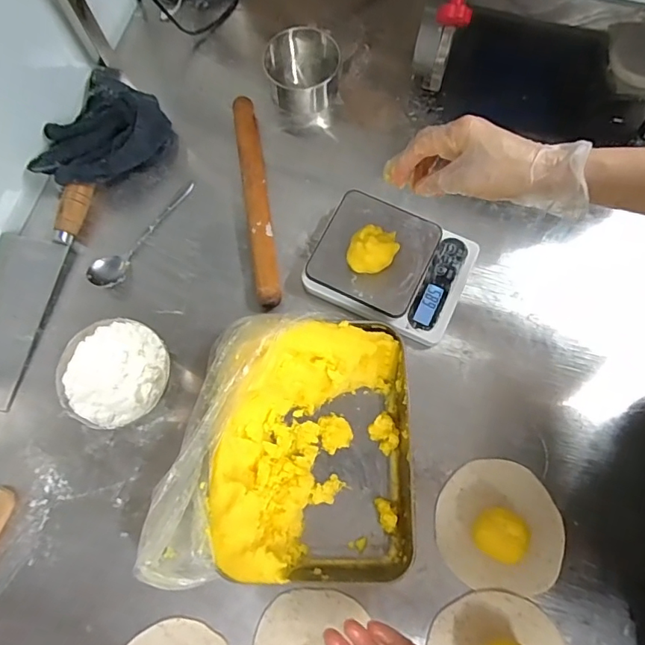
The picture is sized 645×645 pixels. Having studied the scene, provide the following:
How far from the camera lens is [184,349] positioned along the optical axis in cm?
58.3

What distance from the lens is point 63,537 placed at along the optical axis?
20.18 inches

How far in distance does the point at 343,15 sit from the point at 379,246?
1.303 feet

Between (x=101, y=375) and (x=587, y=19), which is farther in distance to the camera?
(x=587, y=19)

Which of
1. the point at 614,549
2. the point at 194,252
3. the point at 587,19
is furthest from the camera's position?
the point at 587,19

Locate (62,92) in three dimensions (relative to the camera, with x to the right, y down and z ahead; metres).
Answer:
(-0.357, -0.315, 0.674)

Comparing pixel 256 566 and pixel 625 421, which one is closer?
pixel 256 566

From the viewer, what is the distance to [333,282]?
1.808 ft

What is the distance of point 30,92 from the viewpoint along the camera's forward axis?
2.166 feet

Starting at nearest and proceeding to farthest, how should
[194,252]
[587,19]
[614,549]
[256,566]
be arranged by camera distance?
[256,566]
[614,549]
[194,252]
[587,19]

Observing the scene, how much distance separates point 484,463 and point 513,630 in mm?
154

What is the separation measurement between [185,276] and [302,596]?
14.73 inches

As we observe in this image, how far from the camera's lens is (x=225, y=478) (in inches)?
18.64

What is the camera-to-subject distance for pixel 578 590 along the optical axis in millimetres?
483

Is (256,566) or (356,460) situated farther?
(356,460)

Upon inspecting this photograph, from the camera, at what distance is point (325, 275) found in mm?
554

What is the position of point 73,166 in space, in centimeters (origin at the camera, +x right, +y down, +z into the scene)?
(-29.9, -18.7, 58.9)

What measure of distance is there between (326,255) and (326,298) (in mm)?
50

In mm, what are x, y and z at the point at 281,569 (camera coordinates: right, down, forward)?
(-37, 227, 452)

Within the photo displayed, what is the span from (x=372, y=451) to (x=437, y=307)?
0.578 feet

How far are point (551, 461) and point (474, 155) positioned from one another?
1.075ft

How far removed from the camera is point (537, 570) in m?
0.48

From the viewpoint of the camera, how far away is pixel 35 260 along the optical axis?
59.8 centimetres
